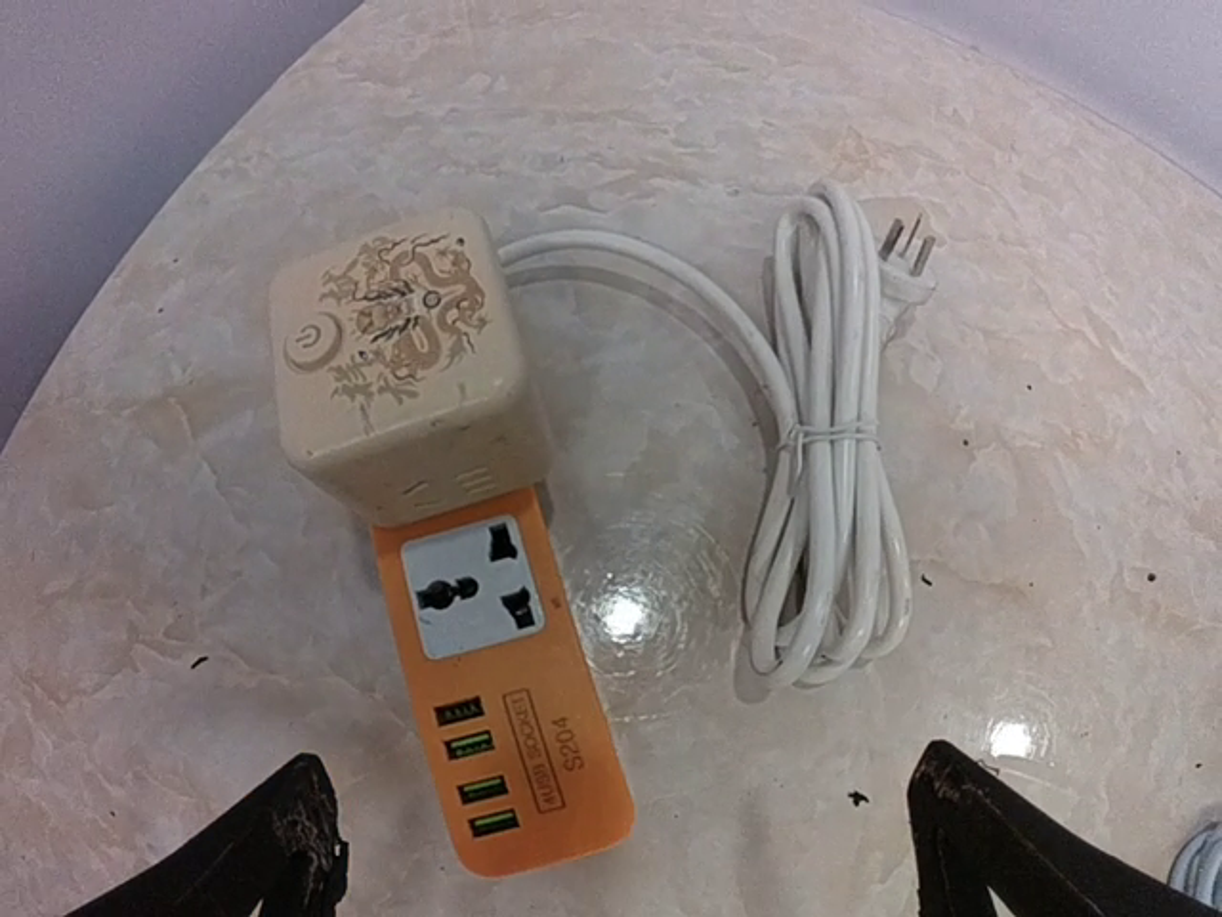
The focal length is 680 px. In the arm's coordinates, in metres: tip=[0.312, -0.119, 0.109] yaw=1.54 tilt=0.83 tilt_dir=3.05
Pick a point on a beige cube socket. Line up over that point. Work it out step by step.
Beige cube socket: at (405, 392)
Where the gripper would land: (600, 762)
Gap right in the image: about -0.041 m
Gap up in the image: about 0.074 m
Image right, in the arm's axes = (cos(yaw), sin(yaw)) = (cos(1.54), sin(1.54)) = (0.031, 1.000)
Image up, in the arm's axes = (-sin(yaw), cos(yaw)) = (-1.000, 0.031)
Move = gap right * image right + gap up * image up = -0.041 * (0.031, 1.000) + 0.074 * (-1.000, 0.031) = (-0.075, -0.039) m
Goal = tip + move = (0.312, -0.119) + (-0.075, -0.039) = (0.237, -0.158) m
Length of the move = sqrt((-0.075)^2 + (-0.039)^2) = 0.085 m
Already lined up (within 0.02 m)? 0.085 >= 0.02, so no
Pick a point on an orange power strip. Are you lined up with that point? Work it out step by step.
Orange power strip: at (527, 774)
Where the gripper would land: (600, 762)
Gap right in the image: about -0.018 m
Gap up in the image: about -0.004 m
Image right, in the arm's axes = (cos(yaw), sin(yaw)) = (cos(1.54), sin(1.54)) = (0.031, 1.000)
Image up, in the arm's axes = (-sin(yaw), cos(yaw)) = (-1.000, 0.031)
Move = gap right * image right + gap up * image up = -0.018 * (0.031, 1.000) + (-0.004) * (-1.000, 0.031) = (0.003, -0.018) m
Goal = tip + move = (0.312, -0.119) + (0.003, -0.018) = (0.315, -0.137) m
Length of the move = sqrt(0.003^2 + (-0.018)^2) = 0.018 m
Lined up (within 0.02 m)? 0.018 < 0.02, so yes
